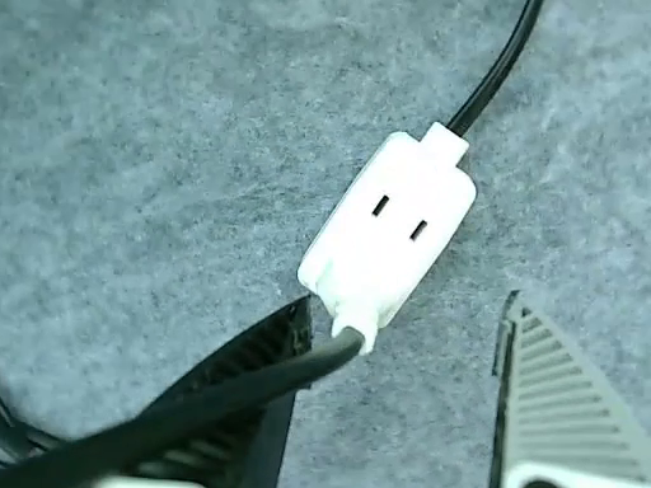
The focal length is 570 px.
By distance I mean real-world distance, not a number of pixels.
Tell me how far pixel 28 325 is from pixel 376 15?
14.5 cm

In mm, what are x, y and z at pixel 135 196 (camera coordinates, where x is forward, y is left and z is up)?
(173, 56, 14)

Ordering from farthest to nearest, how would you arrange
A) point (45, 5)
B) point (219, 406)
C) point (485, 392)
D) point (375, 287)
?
point (485, 392), point (45, 5), point (375, 287), point (219, 406)

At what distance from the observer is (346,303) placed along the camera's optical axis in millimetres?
127

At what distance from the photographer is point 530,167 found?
163 millimetres

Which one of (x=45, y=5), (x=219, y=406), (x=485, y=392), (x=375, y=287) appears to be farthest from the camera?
(x=485, y=392)

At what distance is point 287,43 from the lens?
0.156 meters

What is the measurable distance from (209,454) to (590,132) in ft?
0.435

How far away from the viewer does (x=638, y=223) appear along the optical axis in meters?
0.166

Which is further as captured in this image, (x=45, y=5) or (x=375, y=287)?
(x=45, y=5)

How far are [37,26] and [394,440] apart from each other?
0.167m

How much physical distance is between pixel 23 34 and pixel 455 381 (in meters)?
0.165

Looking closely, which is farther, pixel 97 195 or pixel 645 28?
pixel 97 195

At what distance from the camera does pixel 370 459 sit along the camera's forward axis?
0.655 feet

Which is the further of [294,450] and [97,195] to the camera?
[294,450]

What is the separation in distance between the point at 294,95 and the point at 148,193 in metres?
0.053

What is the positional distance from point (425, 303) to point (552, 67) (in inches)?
3.03

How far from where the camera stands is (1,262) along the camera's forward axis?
0.183 metres

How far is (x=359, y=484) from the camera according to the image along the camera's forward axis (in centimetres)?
20.4

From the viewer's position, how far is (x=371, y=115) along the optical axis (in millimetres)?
161

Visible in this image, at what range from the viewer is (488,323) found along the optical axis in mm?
180

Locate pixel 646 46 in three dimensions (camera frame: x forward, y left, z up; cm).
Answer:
(15.1, -8.6, 5.3)

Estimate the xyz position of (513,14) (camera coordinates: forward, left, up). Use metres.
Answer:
(0.151, -0.050, 0.061)
